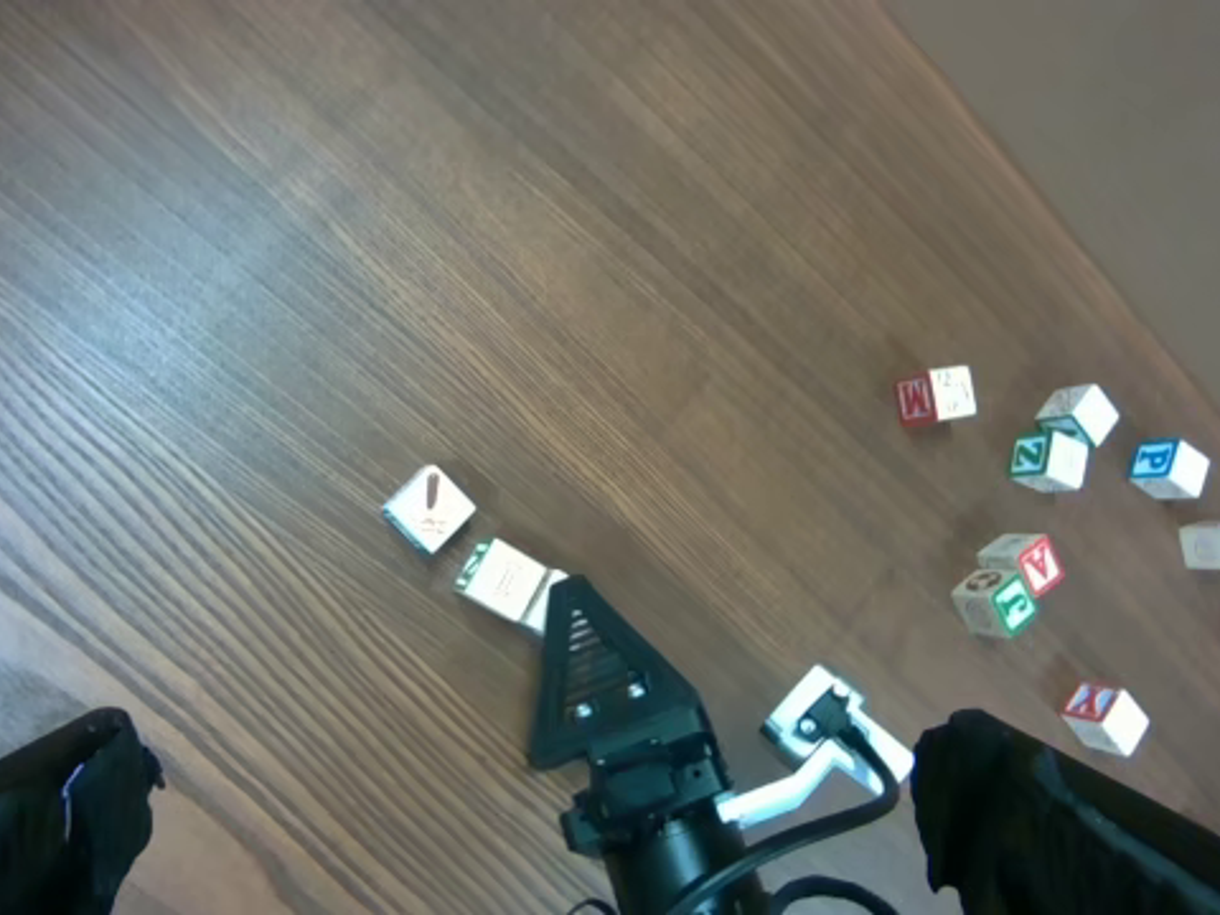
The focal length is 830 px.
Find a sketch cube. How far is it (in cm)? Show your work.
Location: (995, 606)
Endpoints: (995, 570), (995, 636)
Apparent span = 636 - 570 = 66 px
Physical span ≈ 3.9 cm
Distance = focal length × physical span / apparent span = 830 × 3.9 / 66 = 49.0 cm
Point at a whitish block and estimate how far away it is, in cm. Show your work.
Location: (1109, 723)
Endpoints: (1088, 746), (1122, 689)
Apparent span = √((1122 - 1088)² + (746 - 689)²) = 66 px
Physical span ≈ 4.3 cm
Distance = focal length × physical span / apparent span = 830 × 4.3 / 66 = 54.1 cm
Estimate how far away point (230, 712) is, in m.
0.38
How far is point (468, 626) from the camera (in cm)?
41.3
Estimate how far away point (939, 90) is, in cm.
54.2
